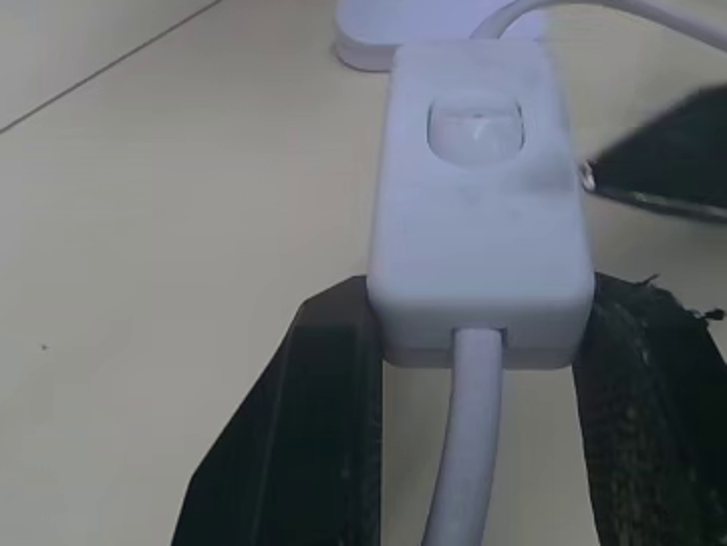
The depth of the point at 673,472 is 2.5 inches.
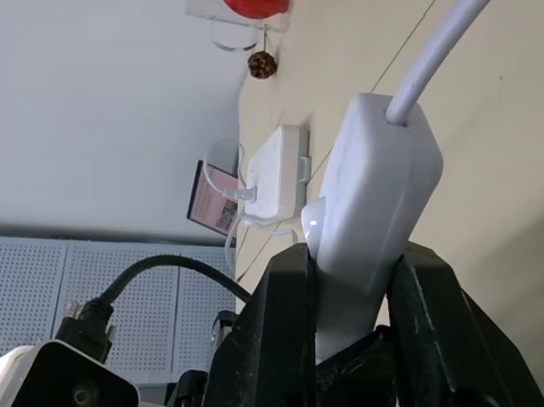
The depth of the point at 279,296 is 2.7 inches.
